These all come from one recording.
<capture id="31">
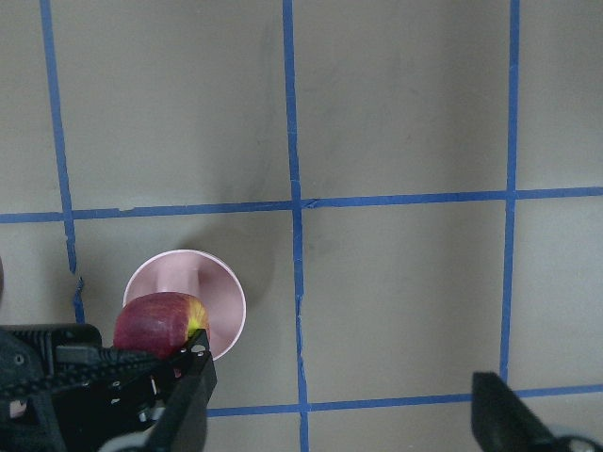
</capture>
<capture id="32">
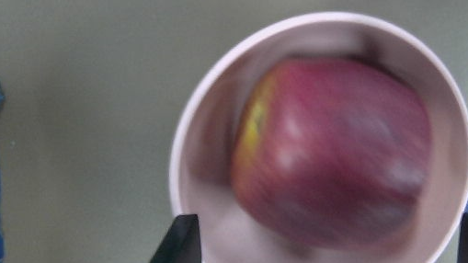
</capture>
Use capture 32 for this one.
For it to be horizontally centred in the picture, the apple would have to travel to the left.
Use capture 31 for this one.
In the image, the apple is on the left.
